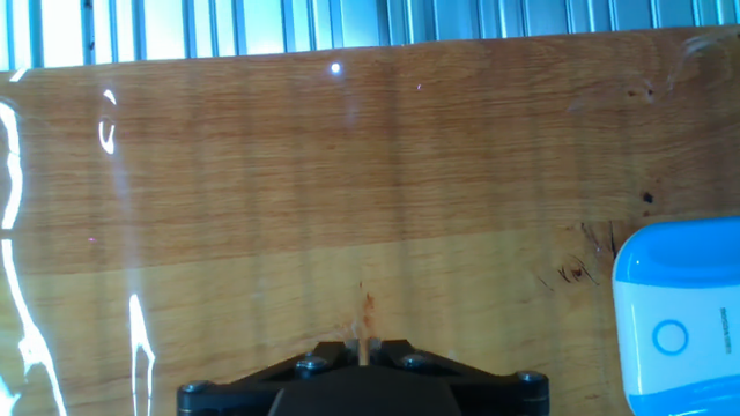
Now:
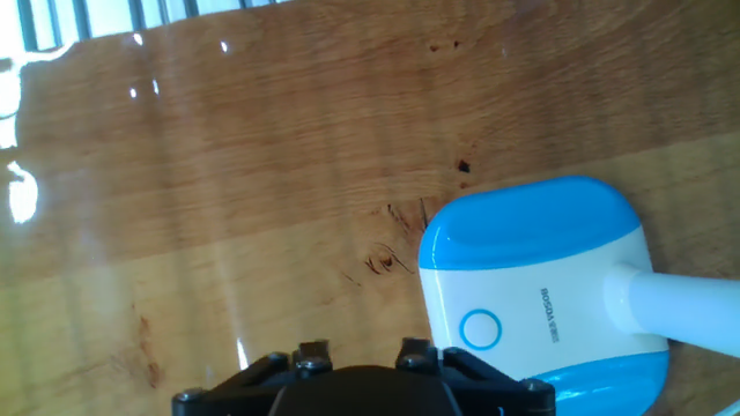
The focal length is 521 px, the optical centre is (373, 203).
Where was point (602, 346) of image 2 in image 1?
out of view
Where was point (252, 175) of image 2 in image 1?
[470, 183]
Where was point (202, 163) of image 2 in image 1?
[429, 168]
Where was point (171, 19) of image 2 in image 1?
[412, 39]
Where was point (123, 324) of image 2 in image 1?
[349, 299]
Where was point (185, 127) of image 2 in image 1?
[418, 135]
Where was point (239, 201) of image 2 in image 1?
[457, 204]
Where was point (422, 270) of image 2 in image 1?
[617, 282]
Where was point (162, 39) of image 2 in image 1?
[404, 57]
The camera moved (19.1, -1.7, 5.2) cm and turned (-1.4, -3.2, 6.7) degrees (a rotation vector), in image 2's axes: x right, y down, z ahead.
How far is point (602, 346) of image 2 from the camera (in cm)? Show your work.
Same point in image 1: out of view, so can't triangulate
Depth by eye ≈ 34.1 cm
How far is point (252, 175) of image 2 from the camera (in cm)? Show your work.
Same point in image 1: (470, 183)
Lens distortion: small
Without the rotation = (470, 183) rotated by (1.4, 3.2, -6.7) degrees = (497, 157)
Parallax in x = 497 - 252 = 245 px
Pixels from centre = 497 - 373 = 124 px
Depth = (focal length * move right - pixels from centre * move ahead) / parallax = (521 * 19.1 - 124 * 5.2) / 245 = (9951.1 - 644.8) / 245 = 9306.3 / 245 = 38.0 cm
